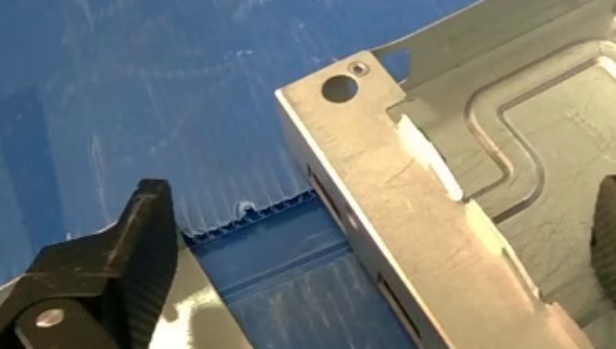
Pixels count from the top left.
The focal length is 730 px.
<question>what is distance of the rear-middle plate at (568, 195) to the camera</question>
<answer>It's 6.7 in away.</answer>
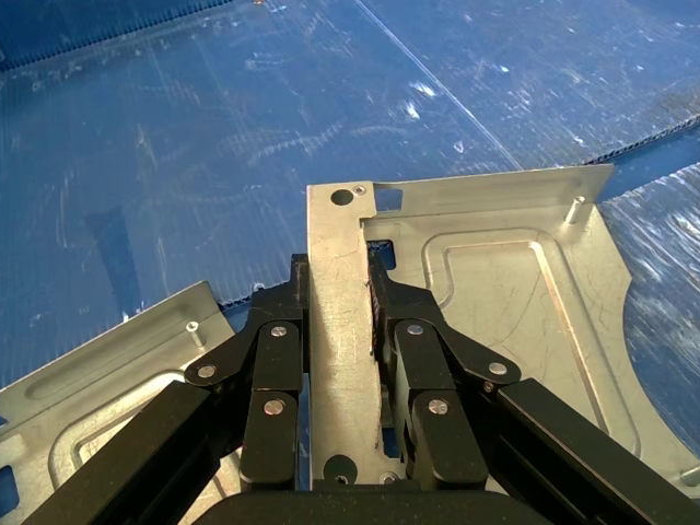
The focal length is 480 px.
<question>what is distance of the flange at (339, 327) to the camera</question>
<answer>It's 5.7 in away.</answer>
